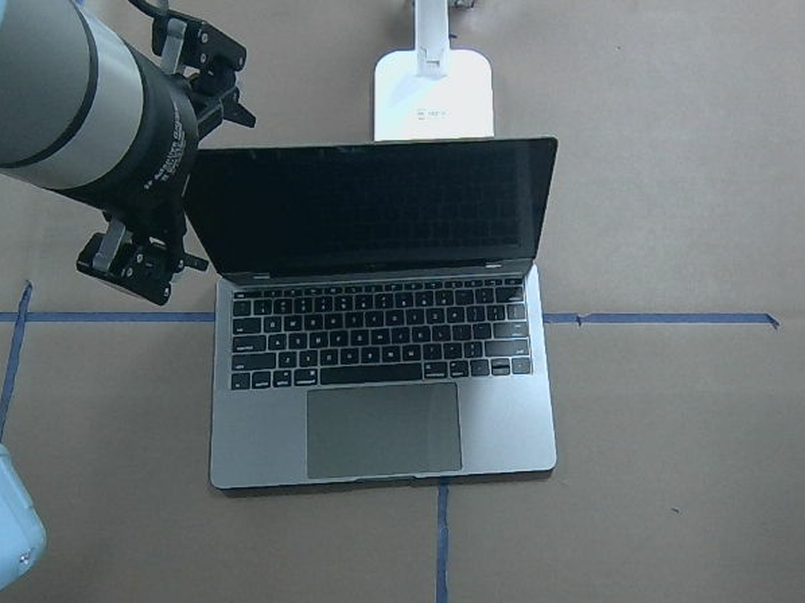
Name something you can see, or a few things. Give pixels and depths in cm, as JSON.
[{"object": "grey laptop", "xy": [373, 308], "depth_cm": 89.3}, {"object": "white desk lamp", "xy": [435, 89], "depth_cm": 96.8}]
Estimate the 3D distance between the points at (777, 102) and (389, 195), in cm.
42.3
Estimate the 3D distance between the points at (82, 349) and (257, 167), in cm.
24.5
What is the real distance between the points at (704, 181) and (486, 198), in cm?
22.4
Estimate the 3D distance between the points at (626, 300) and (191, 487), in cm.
43.9
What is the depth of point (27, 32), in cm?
32.0
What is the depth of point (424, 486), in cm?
83.2
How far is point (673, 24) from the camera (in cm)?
102.5
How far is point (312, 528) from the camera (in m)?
0.822
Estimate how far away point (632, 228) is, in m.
0.935
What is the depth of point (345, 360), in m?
0.871
